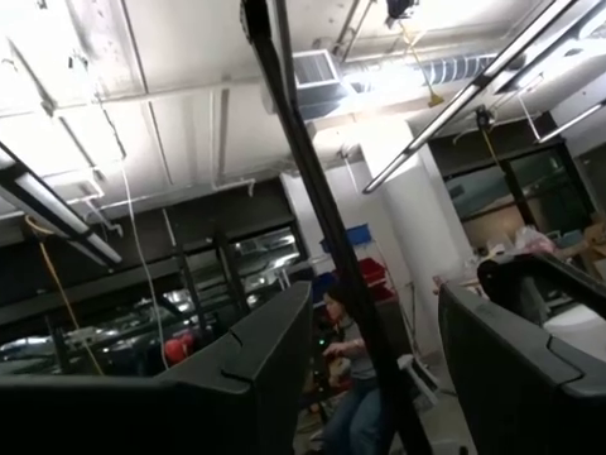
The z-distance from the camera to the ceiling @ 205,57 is 2.76 metres.
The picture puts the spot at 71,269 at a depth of 4.40 metres.
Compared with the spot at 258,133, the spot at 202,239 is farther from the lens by 0.82 metres.
